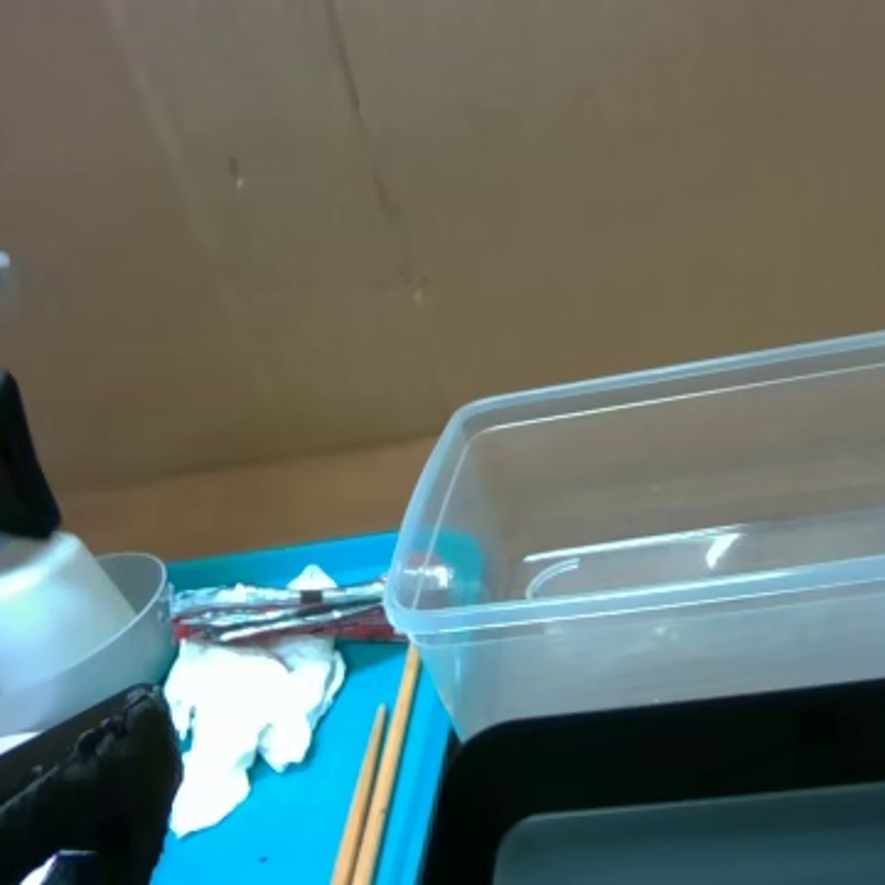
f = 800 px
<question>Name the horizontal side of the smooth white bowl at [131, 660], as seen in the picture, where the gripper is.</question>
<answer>right</answer>
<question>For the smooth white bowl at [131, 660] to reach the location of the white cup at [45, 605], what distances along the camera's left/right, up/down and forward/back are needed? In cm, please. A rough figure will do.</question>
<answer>left 3 cm, up 3 cm and back 1 cm</answer>
